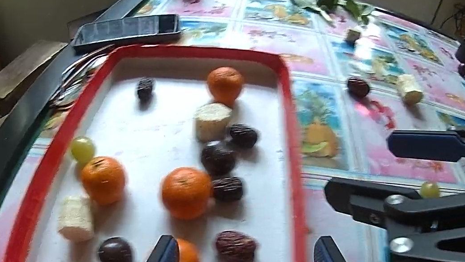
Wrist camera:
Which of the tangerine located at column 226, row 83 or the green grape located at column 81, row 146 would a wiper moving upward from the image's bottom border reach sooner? The green grape
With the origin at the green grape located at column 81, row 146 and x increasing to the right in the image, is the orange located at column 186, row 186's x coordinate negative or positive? Positive
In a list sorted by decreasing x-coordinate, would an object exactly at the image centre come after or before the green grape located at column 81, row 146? Before
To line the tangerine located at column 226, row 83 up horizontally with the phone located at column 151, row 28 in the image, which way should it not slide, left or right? Right
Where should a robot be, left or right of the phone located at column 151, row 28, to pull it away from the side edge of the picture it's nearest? Right
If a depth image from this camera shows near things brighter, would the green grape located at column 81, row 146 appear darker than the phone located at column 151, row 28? No
